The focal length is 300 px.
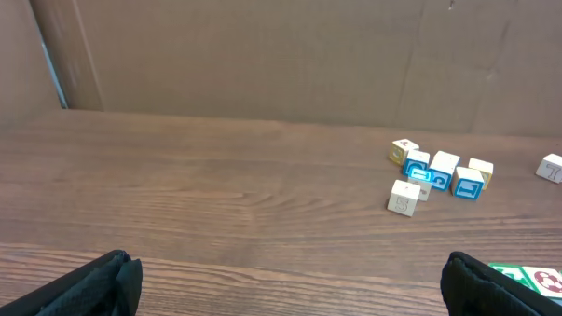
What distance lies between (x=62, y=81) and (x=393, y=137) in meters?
0.714

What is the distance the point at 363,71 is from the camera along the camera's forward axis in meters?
0.564

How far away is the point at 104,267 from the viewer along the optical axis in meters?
0.083

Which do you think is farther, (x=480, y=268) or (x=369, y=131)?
(x=369, y=131)

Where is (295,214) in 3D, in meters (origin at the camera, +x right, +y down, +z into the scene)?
(0.018, 0.068, 0.362)

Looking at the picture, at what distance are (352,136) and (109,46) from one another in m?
0.516

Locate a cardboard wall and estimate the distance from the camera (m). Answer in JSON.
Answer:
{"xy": [260, 48], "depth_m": 0.569}

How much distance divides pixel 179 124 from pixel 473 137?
563 mm

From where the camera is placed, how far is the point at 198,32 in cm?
56.9

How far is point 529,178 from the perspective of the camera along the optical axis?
44.5cm

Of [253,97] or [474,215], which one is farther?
[253,97]

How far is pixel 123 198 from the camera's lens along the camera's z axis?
387mm

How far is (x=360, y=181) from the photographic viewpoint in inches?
16.83

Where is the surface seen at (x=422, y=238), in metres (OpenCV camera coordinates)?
(0.156, 0.089, 0.332)

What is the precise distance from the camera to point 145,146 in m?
0.508

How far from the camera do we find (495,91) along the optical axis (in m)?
0.552

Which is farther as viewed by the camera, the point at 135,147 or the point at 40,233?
the point at 135,147

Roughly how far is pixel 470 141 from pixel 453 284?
56.4 centimetres
